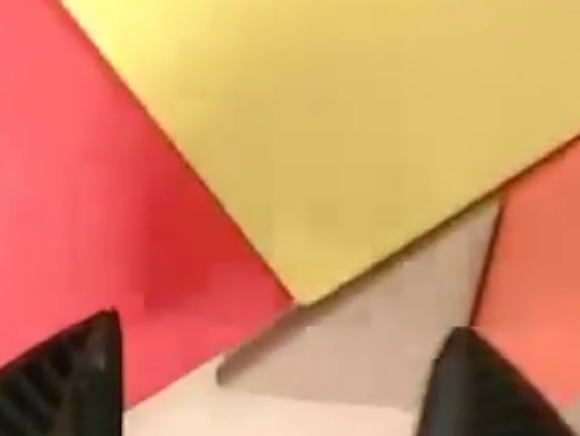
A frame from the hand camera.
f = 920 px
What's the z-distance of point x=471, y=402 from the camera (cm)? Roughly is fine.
11 cm, roughly.
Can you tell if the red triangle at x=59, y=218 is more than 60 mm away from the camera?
Yes.
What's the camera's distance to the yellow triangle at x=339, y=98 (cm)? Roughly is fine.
12 cm.
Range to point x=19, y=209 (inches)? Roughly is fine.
Roughly 5 in from the viewpoint.
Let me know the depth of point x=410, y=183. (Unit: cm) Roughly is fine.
Maybe 13 cm.
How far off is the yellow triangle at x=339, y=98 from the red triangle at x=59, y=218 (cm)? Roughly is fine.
~4 cm
